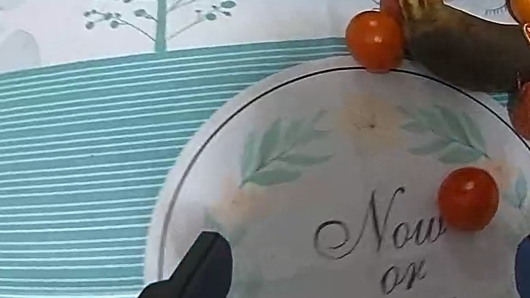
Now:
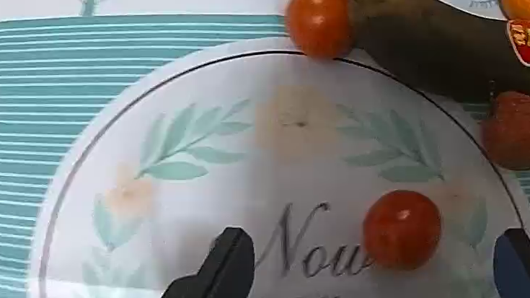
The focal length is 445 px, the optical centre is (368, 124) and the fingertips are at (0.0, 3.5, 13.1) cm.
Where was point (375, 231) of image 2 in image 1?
[446, 203]
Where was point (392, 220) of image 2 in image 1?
[459, 192]
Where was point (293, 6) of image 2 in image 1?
[352, 29]
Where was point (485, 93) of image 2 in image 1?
[513, 84]
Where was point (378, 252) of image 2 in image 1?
[451, 220]
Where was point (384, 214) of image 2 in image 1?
[452, 189]
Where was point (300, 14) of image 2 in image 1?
[361, 35]
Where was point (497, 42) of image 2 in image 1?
[519, 43]
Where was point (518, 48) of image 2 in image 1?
out of view
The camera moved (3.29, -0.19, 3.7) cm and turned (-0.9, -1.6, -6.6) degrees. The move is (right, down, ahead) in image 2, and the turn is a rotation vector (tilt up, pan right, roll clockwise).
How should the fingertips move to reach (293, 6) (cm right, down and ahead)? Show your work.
Same point in image 1: (352, 29)
Lens distortion: small
Corrected for the turn = (352, 29) rotated by (0.9, 1.6, 6.6) degrees = (376, 21)
Parallax in x = 376 − 293 = 83 px
Pixels from centre = 376 − 368 = 8 px
Depth = (focal length × move right − pixels from centre × move ahead) / parallax = (445 × 3.29 − 8 × 3.7) / 83 = (1464.05 − 29.6) / 83 = 1434.45 / 83 = 17.3 cm
Right of the camera ≈ -3.0 cm
Down from the camera ≈ -4.7 cm
Offset = (right, down, depth) − fingertips = (-3.0, -4.7, 17.3) − (0.0, 3.5, 13.1) = (-3.0, -8.2, 4.2) cm
If I closed now, would that point be between the fingertips? no
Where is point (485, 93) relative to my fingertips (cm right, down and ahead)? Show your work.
Same point in image 1: (513, 84)
Lens distortion: too large to triangulate
Depth ≈ 16.9 cm
Right of the camera ≈ 4.6 cm
Down from the camera ≈ -1.2 cm
Offset = (right, down, depth) − fingertips = (4.6, -1.2, 16.9) − (0.0, 3.5, 13.1) = (4.6, -4.7, 3.8) cm
If I closed now, would that point be between the fingertips? no
